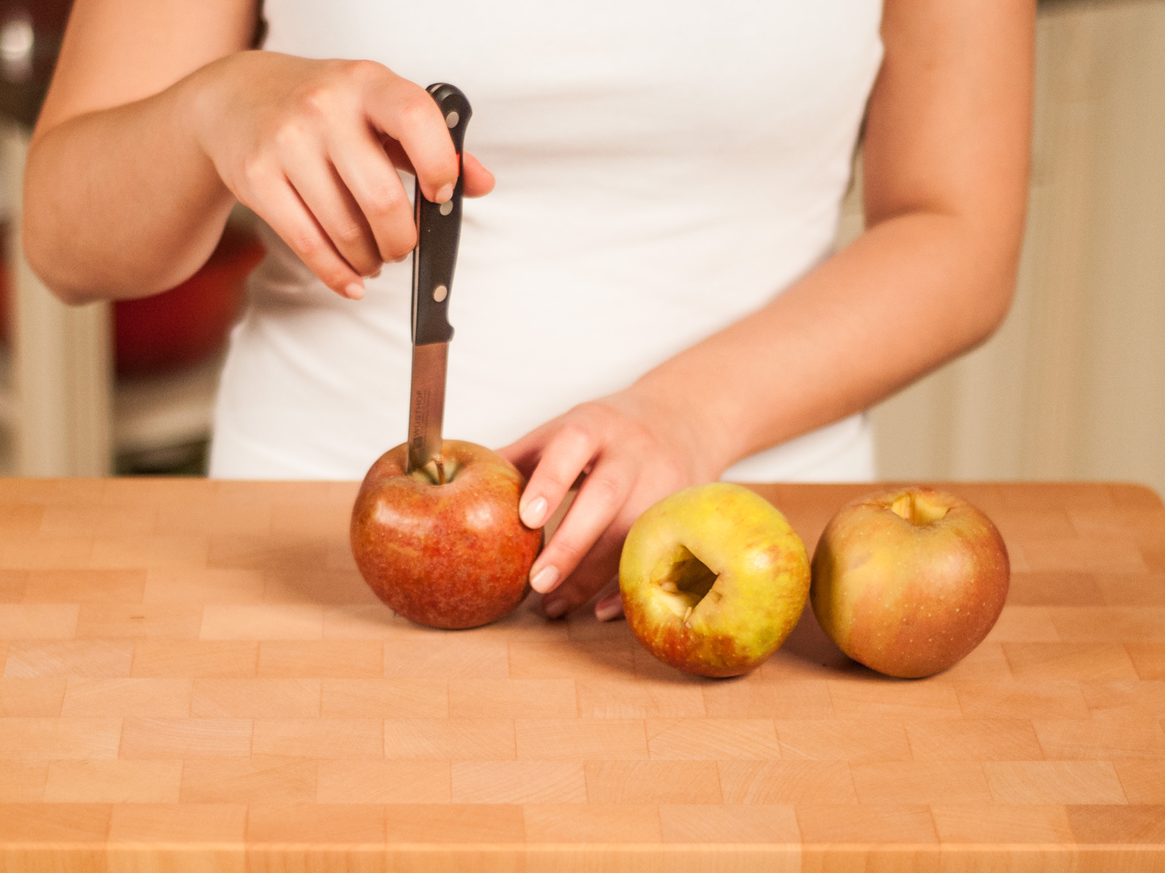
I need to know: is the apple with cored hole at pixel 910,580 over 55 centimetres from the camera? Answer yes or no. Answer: yes
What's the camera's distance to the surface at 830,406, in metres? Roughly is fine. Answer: 0.92 metres
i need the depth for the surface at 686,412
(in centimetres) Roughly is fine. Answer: 84 centimetres
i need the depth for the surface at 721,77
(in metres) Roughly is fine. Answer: 0.91 metres
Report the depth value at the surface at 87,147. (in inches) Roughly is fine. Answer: 33 inches
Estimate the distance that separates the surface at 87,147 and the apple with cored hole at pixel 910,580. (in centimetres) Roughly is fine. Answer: 41 centimetres
